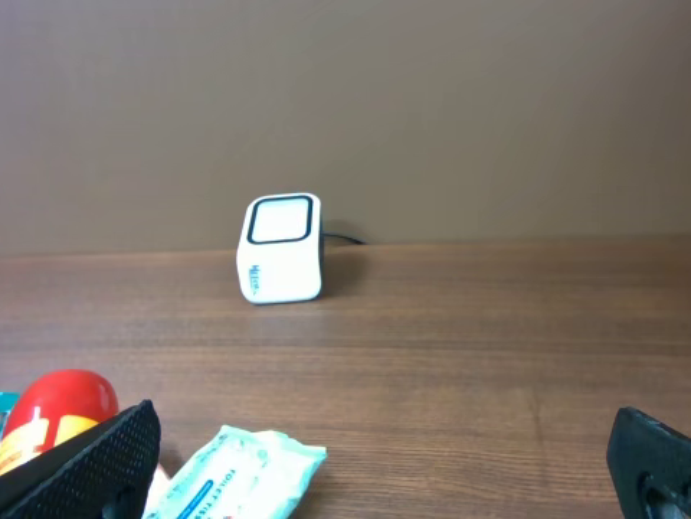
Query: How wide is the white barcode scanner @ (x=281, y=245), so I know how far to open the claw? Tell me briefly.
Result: About 9.4cm, judging by the image.
